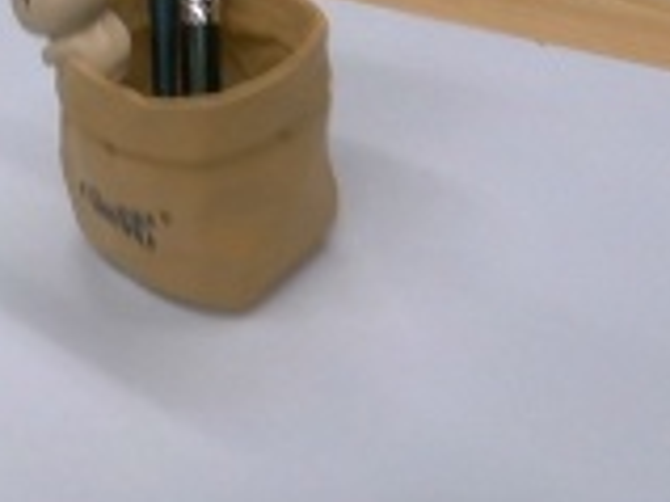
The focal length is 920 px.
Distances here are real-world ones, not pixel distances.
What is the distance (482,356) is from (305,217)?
62 millimetres

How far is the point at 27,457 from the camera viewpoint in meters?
0.235

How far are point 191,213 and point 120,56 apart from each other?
4.7 cm

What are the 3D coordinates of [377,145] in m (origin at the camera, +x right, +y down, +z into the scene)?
(0.014, -0.038, 0.333)

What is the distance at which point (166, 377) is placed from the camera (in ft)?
0.837

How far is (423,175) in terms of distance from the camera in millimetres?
319

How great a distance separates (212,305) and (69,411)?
1.99 inches

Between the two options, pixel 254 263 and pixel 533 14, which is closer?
pixel 254 263

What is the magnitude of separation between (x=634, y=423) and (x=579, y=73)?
162 millimetres

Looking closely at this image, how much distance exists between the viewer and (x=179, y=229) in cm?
24.8

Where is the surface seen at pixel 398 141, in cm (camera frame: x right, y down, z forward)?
(2.1, -3.9, 33.4)

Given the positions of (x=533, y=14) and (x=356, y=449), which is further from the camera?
(x=533, y=14)

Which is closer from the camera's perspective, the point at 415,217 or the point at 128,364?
the point at 128,364

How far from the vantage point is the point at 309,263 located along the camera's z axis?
28.8 cm

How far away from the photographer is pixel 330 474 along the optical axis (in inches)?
9.18

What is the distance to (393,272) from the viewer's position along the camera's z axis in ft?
0.936

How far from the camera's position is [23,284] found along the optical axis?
28.3 centimetres

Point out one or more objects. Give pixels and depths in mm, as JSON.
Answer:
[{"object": "pot", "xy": [195, 158], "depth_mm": 230}]
